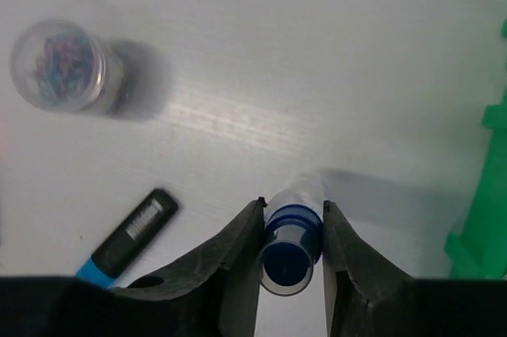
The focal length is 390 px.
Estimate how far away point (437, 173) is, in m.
0.275
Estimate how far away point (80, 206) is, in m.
0.303
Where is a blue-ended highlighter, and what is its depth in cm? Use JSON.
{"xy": [141, 227], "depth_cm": 28.6}
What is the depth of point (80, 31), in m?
0.241
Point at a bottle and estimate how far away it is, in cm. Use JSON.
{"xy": [293, 217], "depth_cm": 12.9}
